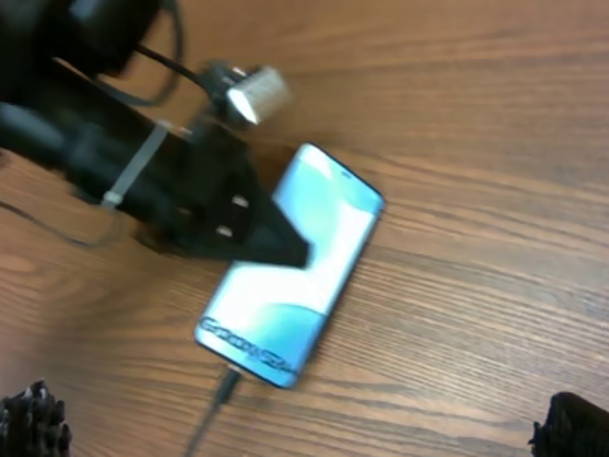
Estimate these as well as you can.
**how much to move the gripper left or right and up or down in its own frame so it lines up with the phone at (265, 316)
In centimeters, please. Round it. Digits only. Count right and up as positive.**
[-3, -11]

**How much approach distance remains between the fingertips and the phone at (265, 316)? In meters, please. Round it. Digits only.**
0.20

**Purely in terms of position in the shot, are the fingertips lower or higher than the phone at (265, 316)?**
lower

